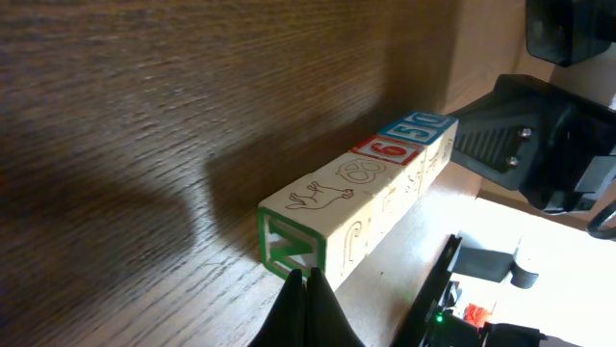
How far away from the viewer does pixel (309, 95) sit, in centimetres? ~11.8 cm
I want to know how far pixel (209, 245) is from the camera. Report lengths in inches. ~3.8 in
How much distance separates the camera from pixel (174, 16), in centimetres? ~7.0 cm
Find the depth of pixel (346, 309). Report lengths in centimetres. ~22.1 cm
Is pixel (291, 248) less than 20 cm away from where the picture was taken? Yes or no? yes
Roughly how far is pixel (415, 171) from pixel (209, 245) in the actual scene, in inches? ~4.1 in
